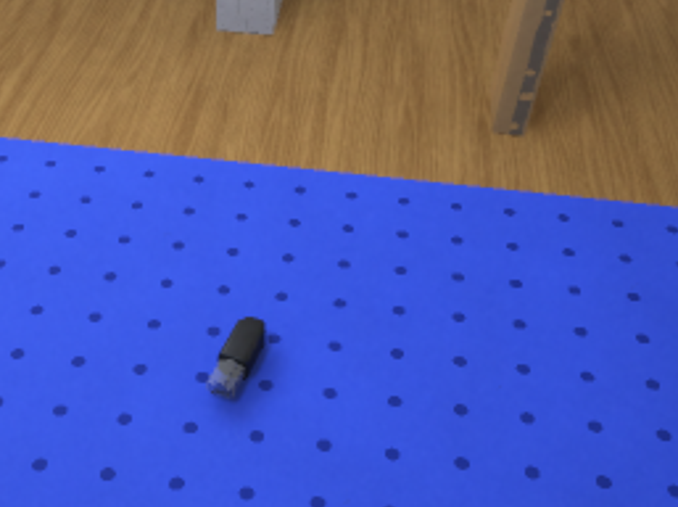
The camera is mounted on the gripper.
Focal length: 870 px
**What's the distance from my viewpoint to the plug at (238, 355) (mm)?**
385mm

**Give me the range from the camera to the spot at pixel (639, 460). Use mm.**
380mm

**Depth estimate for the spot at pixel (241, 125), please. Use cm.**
173.7cm

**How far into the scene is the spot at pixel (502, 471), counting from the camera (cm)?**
36.9cm

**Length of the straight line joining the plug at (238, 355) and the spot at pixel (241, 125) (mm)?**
1392mm

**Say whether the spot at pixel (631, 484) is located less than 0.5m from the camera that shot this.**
yes

